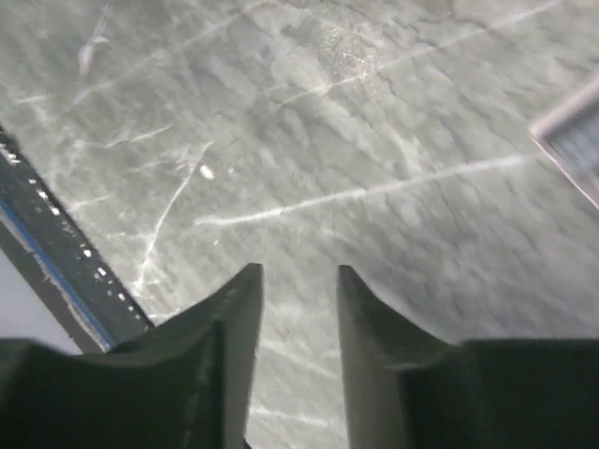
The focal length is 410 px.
Input: How far does the camera sit from the spot at (321, 202)? (in inches)
Output: around 6.6 in
Input: How far does the camera sit from the spot at (24, 117)? (in inches)
Output: around 10.3 in
Input: How far does the camera sit from the spot at (411, 165)? (in inches)
Output: around 5.5 in
Input: How far does the camera sit from the spot at (149, 285)? (in inches)
Output: around 10.4 in
Input: How far does the camera sit from the spot at (558, 240)? (in inches)
Output: around 4.9 in
Input: How far does the camera sit from the spot at (264, 64)? (in inches)
Output: around 6.1 in
Input: Could you estimate how far the spot at (131, 127) is from the camera? (in inches)
Output: around 8.3 in
